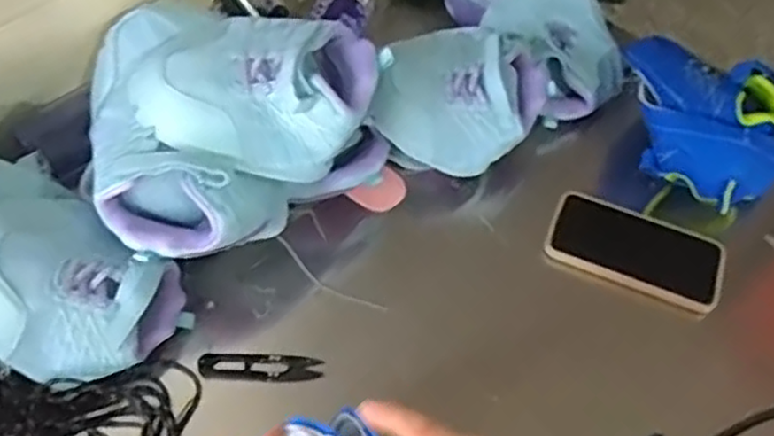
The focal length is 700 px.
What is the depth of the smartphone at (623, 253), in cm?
67.0
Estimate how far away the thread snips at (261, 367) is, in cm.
59.5
